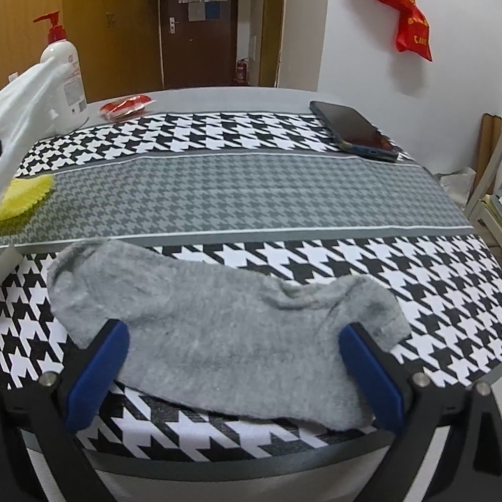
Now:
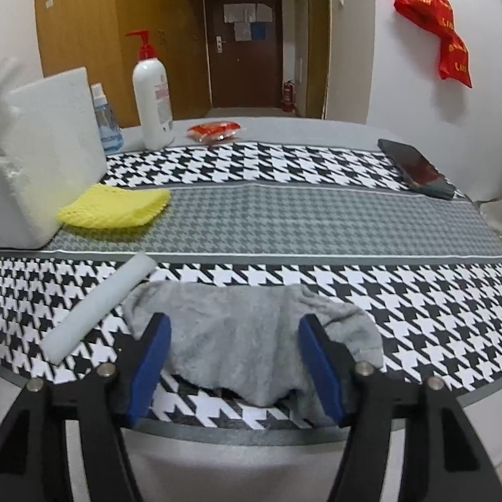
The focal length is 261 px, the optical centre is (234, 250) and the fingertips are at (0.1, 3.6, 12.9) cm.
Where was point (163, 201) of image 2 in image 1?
[45, 187]
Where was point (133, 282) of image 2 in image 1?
[1, 276]
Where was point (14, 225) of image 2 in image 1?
out of view
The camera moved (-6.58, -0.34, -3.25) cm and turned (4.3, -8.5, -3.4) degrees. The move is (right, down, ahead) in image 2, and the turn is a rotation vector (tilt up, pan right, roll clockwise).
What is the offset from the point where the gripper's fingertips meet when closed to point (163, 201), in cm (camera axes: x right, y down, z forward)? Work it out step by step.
Same point in image 1: (45, 187)
Lens distortion: too large to triangulate
Depth by eye: about 23.6 cm
Right of the camera: about -6.7 cm
Down from the camera: about -4.6 cm
Offset = (right, down, depth) - fingertips = (-6.7, -4.6, 23.6) - (0.1, 3.6, 12.9) = (-6.8, -8.2, 10.7) cm
Between the fingers? no
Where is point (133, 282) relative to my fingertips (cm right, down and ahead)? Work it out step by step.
Same point in image 1: (1, 276)
Lens distortion: too large to triangulate
Depth by eye: about 17.2 cm
Right of the camera: about -7.1 cm
Down from the camera: about 2.2 cm
Offset = (right, down, depth) - fingertips = (-7.1, 2.2, 17.2) - (0.1, 3.6, 12.9) = (-7.2, -1.4, 4.3) cm
Between the fingers? no
